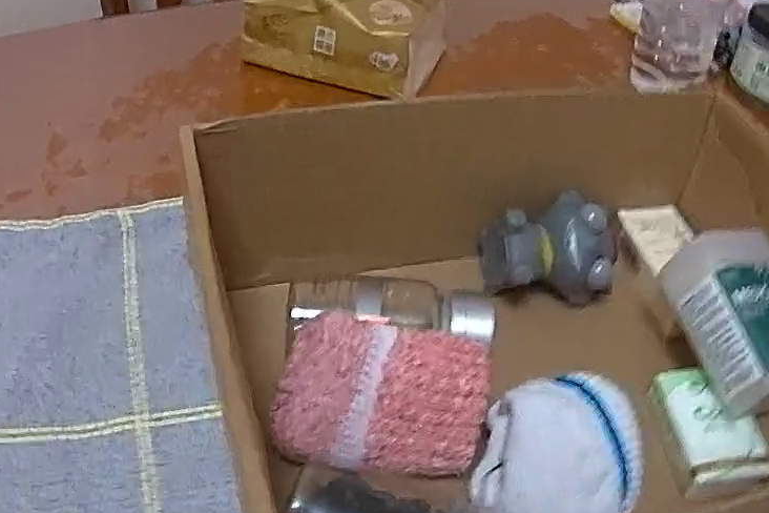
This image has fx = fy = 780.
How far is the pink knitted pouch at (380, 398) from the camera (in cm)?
31.5
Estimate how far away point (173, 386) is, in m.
0.36
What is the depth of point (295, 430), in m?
0.31
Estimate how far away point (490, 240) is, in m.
0.40
